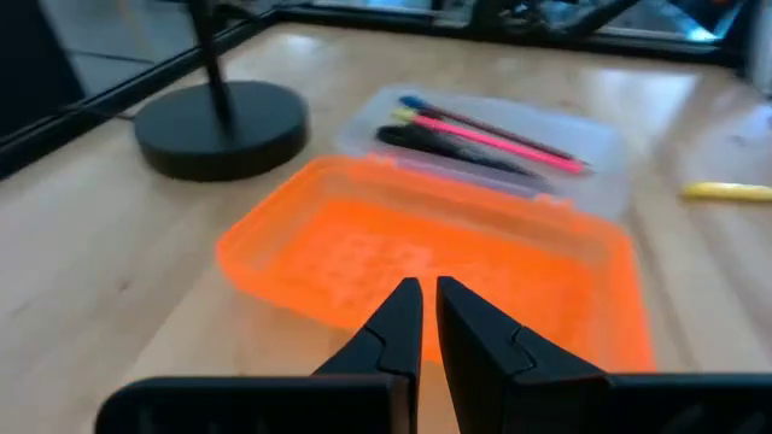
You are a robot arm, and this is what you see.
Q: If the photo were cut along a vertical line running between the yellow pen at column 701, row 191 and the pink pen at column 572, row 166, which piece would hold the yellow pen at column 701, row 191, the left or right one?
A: Right
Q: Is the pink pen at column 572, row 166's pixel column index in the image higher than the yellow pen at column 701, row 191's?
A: No
